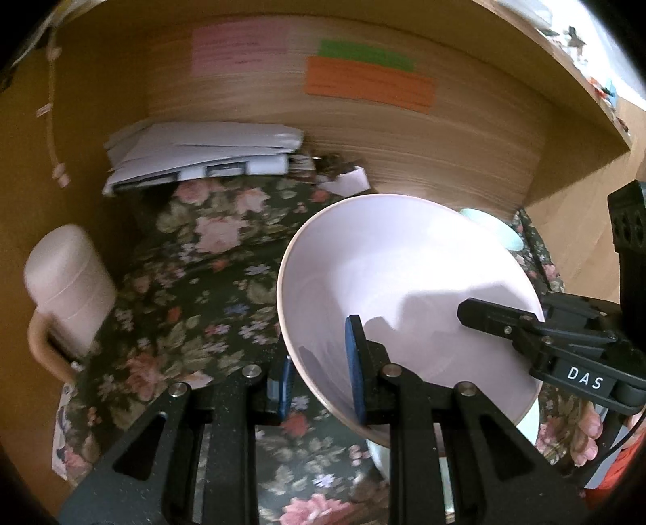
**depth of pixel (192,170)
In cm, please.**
Approximately 20.7 cm.

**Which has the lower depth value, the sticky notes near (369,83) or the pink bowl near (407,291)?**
The pink bowl is closer to the camera.

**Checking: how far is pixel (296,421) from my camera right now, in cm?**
Roughly 17.1 cm from the viewpoint.

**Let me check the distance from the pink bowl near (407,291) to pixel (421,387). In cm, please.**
I get 9.8 cm.

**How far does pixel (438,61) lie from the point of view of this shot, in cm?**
Roughly 25.9 cm.

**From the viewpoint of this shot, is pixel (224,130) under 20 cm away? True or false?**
false

